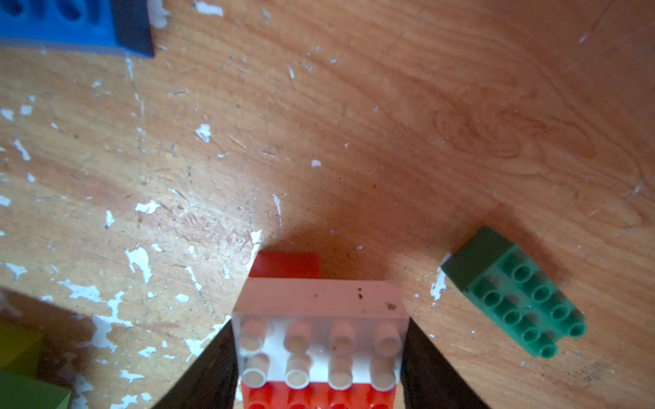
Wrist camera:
Prompt: If the gripper were directly over the white lego brick at [315, 330] but should be over the dark green lego brick at [492, 271], which way should it shift to correct the error, left or right?
A. left
B. right
Response: B

Prompt: Suppose the white lego brick at [315, 330] is dragged straight away from the dark green lego brick at [492, 271]. Which way does it move in the camera's view, right or left?
A. right
B. left
Response: B

